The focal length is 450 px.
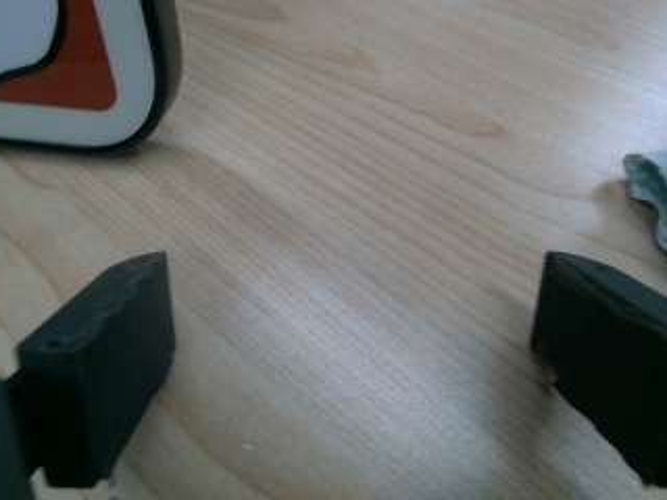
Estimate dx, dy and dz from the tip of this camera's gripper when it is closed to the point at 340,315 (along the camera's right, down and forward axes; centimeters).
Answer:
(-0.3, 0.9, -0.8)

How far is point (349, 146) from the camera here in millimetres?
128

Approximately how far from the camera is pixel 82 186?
0.392 ft

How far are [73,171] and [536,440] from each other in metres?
0.131

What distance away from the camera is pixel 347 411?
95mm

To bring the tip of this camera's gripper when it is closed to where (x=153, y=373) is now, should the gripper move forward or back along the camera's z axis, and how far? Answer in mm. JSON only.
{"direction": "back", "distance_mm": 36}

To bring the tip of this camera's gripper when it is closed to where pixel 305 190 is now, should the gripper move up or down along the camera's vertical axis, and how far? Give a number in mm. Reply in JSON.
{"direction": "up", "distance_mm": 22}

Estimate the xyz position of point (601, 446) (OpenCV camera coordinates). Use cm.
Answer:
(5.4, 4.0, 9.3)

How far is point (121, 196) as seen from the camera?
4.66 inches

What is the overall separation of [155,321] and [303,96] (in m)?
0.087

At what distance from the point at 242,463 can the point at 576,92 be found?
0.456 ft

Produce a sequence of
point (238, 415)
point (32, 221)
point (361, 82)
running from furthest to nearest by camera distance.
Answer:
point (361, 82) → point (32, 221) → point (238, 415)

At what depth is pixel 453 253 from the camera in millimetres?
113

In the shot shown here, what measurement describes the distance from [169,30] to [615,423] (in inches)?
4.53

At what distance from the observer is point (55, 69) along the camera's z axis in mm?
103

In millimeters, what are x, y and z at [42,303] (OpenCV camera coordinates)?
(-69, 13, 104)

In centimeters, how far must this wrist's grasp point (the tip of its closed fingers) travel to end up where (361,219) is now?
1.5

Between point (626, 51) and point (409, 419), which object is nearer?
point (409, 419)

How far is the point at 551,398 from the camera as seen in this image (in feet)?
0.320

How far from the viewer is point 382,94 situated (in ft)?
0.453

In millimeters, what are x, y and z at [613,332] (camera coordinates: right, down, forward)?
(43, 13, 70)

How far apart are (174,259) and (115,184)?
0.030 m

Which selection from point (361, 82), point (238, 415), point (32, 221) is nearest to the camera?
point (238, 415)

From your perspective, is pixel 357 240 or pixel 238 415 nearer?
pixel 238 415

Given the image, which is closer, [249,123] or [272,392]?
[272,392]

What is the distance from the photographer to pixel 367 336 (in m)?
0.103

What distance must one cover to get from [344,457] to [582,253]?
76mm
